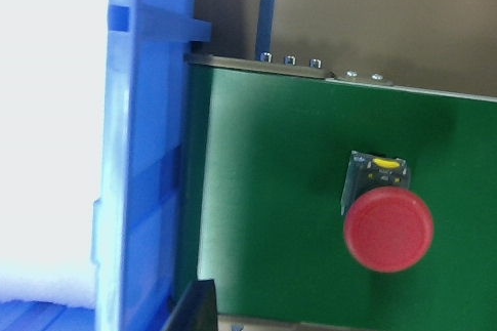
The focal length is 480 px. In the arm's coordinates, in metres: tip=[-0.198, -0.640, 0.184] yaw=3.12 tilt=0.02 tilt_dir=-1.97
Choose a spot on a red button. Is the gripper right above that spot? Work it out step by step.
Red button: pixel (389, 223)
Where the gripper would land: (346, 222)
Error right in the picture ≈ 0.021 m
Error up in the picture ≈ -0.001 m
Picture right, in the arm's axes = (cos(yaw), sin(yaw)) = (cos(3.12), sin(3.12)) = (-1.000, 0.022)
Picture up, in the arm's axes = (-sin(yaw), cos(yaw)) = (-0.022, -1.000)
Move = error right × picture right + error up × picture up = 0.021 × (-1.000, 0.022) + (-0.001) × (-0.022, -1.000) = (-0.021, 0.001) m
New position = tip + move = (-0.198, -0.640) + (-0.021, 0.001) = (-0.219, -0.639) m
Distance to move = √((-0.021)² + 0.001²) = 0.021 m
Lined up (within 0.02 m)? 0.021 ≥ 0.02, so no
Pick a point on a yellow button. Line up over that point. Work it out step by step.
Yellow button: pixel (384, 163)
Where the gripper would land: (346, 222)
Error right in the picture ≈ 0.024 m
Error up in the picture ≈ 0.022 m
Picture right, in the arm's axes = (cos(yaw), sin(yaw)) = (cos(3.12), sin(3.12)) = (-1.000, 0.022)
Picture up, in the arm's axes = (-sin(yaw), cos(yaw)) = (-0.022, -1.000)
Move = error right × picture right + error up × picture up = 0.024 × (-1.000, 0.022) + 0.022 × (-0.022, -1.000) = (-0.024, -0.021) m
New position = tip + move = (-0.198, -0.640) + (-0.024, -0.021) = (-0.222, -0.661) m
Distance to move = √((-0.024)² + (-0.021)²) = 0.032 m
Lined up before the move (within 0.02 m)? 0.032 ≥ 0.02, so no
